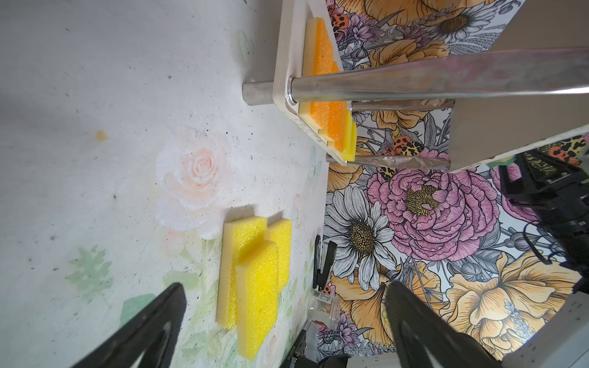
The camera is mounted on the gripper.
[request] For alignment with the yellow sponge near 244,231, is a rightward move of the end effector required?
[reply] Nope
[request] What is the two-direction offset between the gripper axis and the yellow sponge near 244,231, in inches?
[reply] Go 2.1 in left and 3.2 in down.
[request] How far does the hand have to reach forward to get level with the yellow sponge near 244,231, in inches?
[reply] I'd say 5.3 in.
